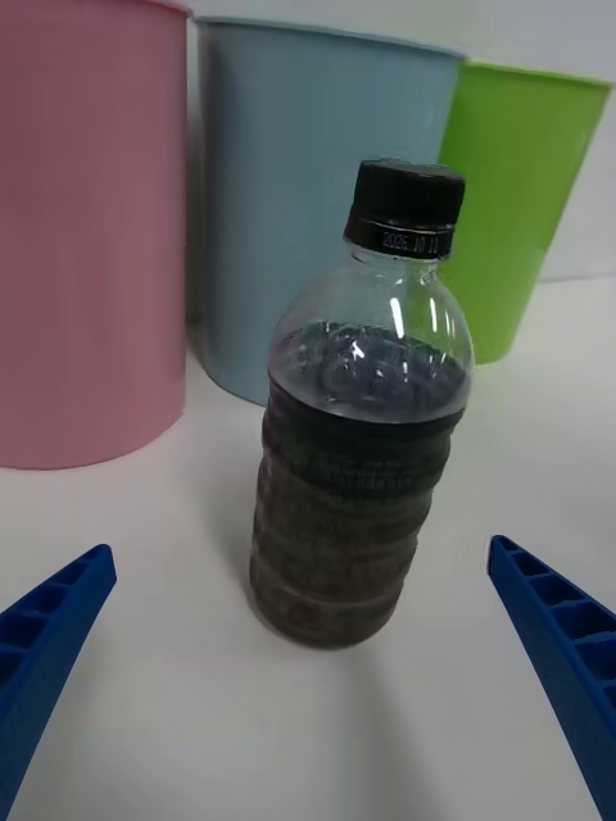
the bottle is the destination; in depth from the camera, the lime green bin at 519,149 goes closer
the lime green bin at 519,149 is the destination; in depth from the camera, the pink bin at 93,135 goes farther
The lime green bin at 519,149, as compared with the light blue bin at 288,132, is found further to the right in the image.
